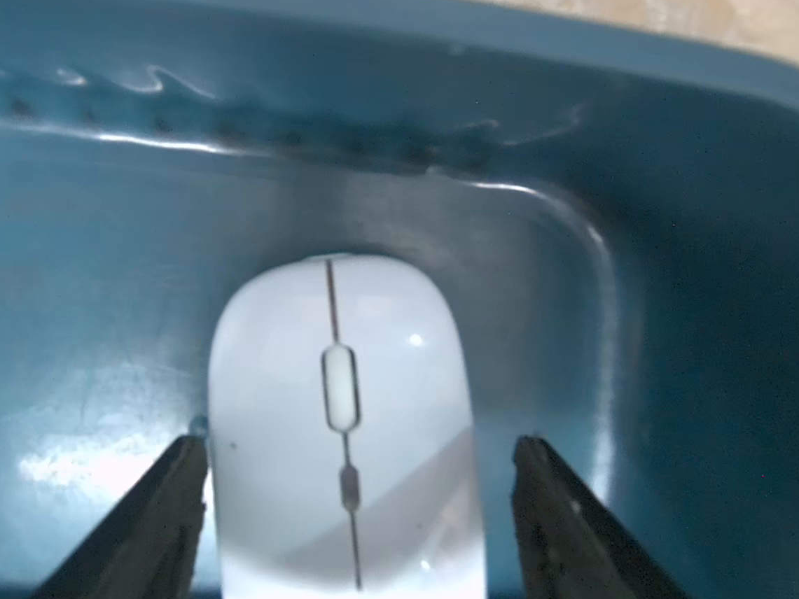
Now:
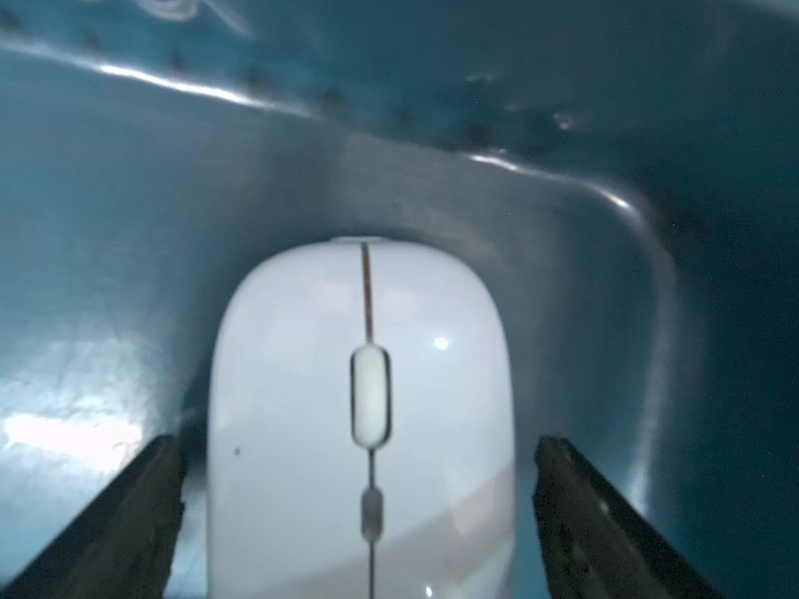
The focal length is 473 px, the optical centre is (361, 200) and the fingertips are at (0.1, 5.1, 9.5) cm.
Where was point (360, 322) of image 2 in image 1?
[327, 327]
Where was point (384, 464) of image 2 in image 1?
[357, 444]
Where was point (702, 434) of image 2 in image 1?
[654, 403]
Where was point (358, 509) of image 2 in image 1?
[337, 485]
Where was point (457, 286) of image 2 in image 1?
[411, 289]
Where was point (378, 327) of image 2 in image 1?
[343, 330]
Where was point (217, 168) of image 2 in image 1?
[203, 208]
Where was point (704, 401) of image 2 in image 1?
[650, 369]
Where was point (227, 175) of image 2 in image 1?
[212, 214]
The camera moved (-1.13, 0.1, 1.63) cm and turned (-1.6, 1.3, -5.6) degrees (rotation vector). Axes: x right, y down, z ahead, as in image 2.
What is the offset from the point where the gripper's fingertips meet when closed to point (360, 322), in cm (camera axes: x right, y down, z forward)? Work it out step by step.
In image 1: (327, 327)
Lens distortion: small
Without the rotation = (327, 327) rotated by (1.6, -1.3, 5.6) degrees = (305, 309)
Shift in x = 305 − 360 = -55 px
Pixels from centre = 305 − 361 = -56 px
Depth = (focal length × move right − pixels from centre × move ahead) / shift = (473 × (-1.13) − (-56) × 1.63) / (-55) = (-534.49 − (-91.28)) / (-55) = -443.21 / (-55) = 8.1 cm
Right of the camera ≈ 0.0 cm
Down from the camera ≈ 1.9 cm
From the fingertips = (right, down, depth) − fingertips = (0.0, 1.9, 8.1) − (0.1, 5.1, 9.5) = (-0.1, -3.2, -1.4) cm
Is that point where the fingertips would close? no
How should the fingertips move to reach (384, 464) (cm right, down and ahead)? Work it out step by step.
In image 1: (357, 444)
Lens distortion: small
Without the rotation = (357, 444) rotated by (1.6, -1.3, 5.6) degrees = (324, 426)
Shift in x = 324 − 384 = -60 px
Pixels from centre = 324 − 361 = -37 px
Depth = (focal length × move right − pixels from centre × move ahead) / shift = (473 × (-1.13) − (-37) × 1.63) / (-60) = (-534.49 − (-60.31)) / (-60) = -474.18 / (-60) = 7.9 cm
Right of the camera ≈ 0.4 cm
Down from the camera ≈ 4.1 cm
From the fingertips = (right, down, depth) − fingertips = (0.4, 4.1, 7.9) − (0.1, 5.1, 9.5) = (0.3, -1.0, -1.6) cm
Is that point where the fingertips would close? maybe
